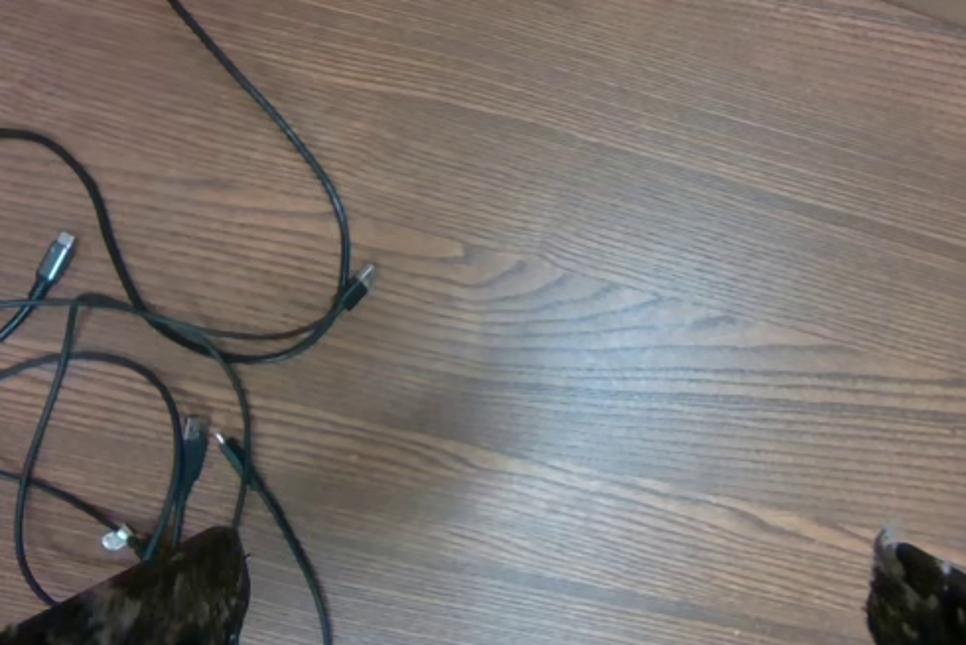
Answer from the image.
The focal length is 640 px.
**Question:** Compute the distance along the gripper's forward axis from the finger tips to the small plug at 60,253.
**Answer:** 28.0 cm

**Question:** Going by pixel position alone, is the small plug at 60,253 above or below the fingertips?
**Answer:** above

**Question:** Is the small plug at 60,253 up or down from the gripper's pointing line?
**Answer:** down

